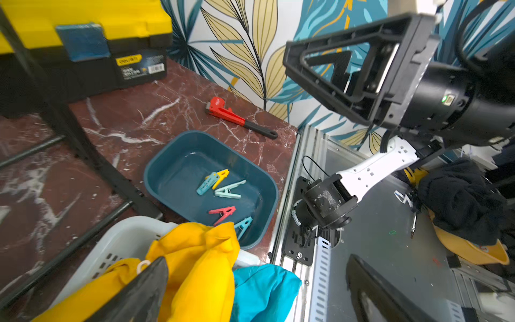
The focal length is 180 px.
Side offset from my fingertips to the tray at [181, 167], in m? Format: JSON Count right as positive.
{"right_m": -0.171}
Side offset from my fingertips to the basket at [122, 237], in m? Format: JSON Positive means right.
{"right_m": -0.178}
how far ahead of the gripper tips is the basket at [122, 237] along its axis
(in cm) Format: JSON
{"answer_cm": 10.8}
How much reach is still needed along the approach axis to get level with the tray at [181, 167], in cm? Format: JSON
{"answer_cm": 29.4}
